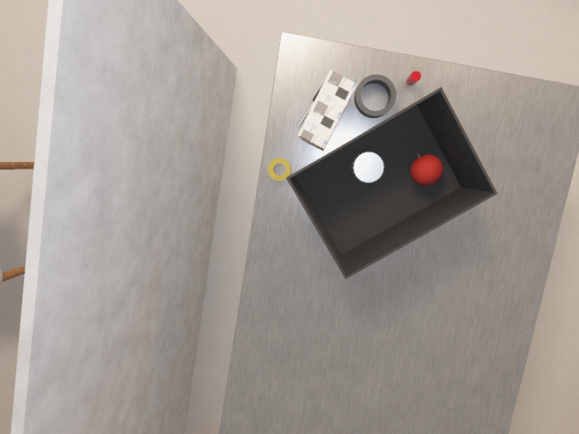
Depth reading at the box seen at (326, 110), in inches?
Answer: approx. 35.2 in
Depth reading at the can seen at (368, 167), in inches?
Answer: approx. 42.2 in
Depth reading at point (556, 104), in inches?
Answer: approx. 41.4 in
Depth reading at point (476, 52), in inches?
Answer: approx. 65.9 in
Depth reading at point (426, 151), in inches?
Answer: approx. 42.9 in
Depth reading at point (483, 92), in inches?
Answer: approx. 41.8 in
